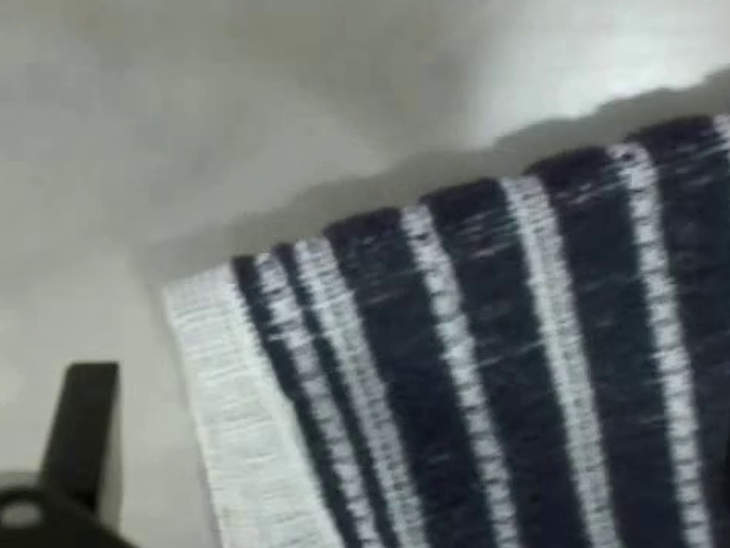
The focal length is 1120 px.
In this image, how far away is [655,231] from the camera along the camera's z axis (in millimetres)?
213

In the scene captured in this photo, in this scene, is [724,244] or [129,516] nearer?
[724,244]

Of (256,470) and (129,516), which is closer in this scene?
(256,470)

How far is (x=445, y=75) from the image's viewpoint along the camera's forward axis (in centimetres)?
20.8

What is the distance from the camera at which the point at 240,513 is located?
23.5cm

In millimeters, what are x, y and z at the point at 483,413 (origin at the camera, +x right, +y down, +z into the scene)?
(23, 28, 226)

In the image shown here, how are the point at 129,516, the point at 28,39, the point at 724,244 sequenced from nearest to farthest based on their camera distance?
the point at 28,39 → the point at 724,244 → the point at 129,516

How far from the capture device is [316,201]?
0.215 m

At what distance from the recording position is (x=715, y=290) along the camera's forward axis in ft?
0.727

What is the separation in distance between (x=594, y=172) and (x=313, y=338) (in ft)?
0.191

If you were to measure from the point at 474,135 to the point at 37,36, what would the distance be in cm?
8.2

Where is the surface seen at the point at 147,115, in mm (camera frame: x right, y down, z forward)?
(-40, -29, 203)

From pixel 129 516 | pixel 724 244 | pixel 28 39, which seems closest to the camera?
pixel 28 39

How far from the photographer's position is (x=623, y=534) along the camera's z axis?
248mm

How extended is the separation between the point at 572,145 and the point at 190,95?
0.236 feet

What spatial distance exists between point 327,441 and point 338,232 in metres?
0.043

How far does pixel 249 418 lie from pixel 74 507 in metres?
0.100

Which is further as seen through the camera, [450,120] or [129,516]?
[129,516]

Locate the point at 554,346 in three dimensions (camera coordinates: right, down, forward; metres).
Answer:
(0.036, 0.014, 0.222)

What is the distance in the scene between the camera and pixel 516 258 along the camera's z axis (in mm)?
209

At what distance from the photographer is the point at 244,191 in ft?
0.696

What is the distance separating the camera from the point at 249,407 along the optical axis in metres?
0.213

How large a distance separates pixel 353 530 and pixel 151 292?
0.214 feet
